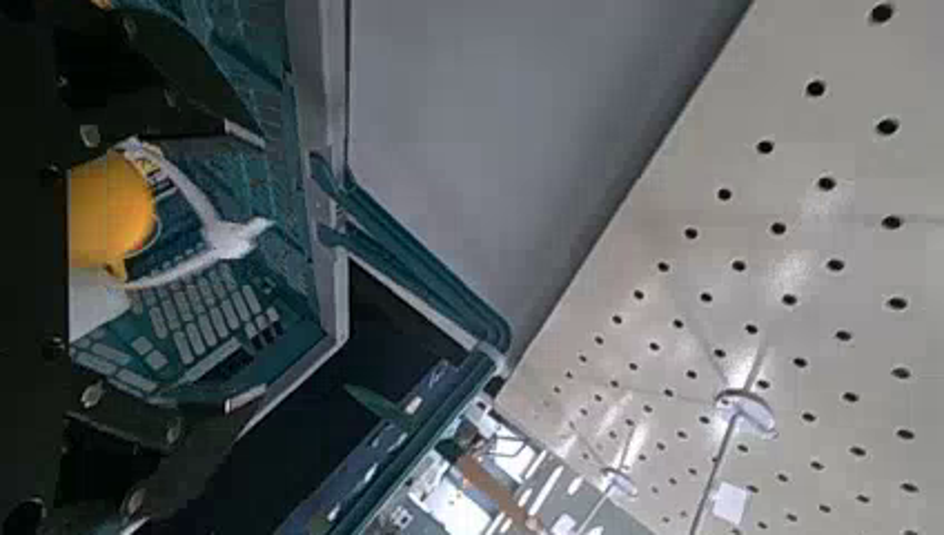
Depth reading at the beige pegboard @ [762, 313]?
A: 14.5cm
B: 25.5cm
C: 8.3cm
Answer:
B: 25.5cm
